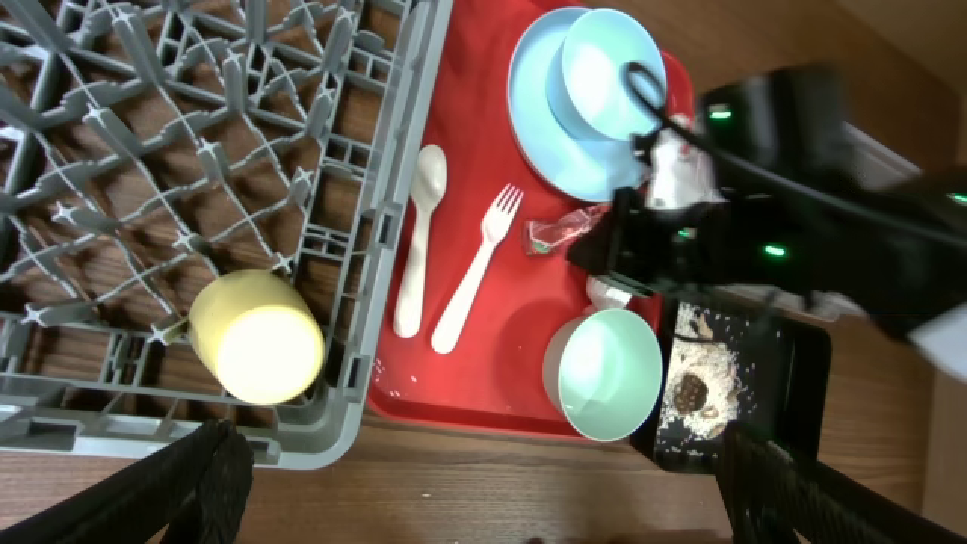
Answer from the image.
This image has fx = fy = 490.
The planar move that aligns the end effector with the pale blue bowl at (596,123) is 0.098m right and 0.001m up.
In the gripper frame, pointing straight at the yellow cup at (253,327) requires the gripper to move down.
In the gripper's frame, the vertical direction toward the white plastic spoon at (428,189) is down.
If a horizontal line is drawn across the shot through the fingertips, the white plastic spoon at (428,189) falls above it.
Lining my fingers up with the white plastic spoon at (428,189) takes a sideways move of 0.046m left.
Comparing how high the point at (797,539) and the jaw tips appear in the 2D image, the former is lower.
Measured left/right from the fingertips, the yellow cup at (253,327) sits 0.122m left.
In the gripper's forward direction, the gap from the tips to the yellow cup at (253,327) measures 0.148m.
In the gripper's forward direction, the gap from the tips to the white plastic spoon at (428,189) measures 0.323m.
